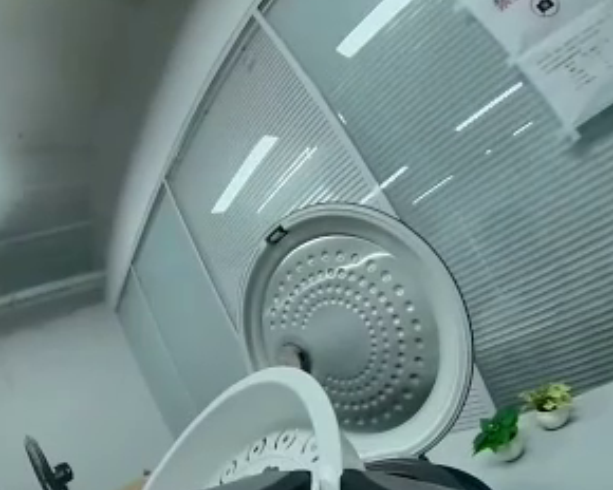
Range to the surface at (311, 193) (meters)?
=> Its depth is about 1.18 m.
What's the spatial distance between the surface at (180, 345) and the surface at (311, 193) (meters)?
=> 1.65 m or so.
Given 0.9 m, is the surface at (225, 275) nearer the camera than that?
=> no
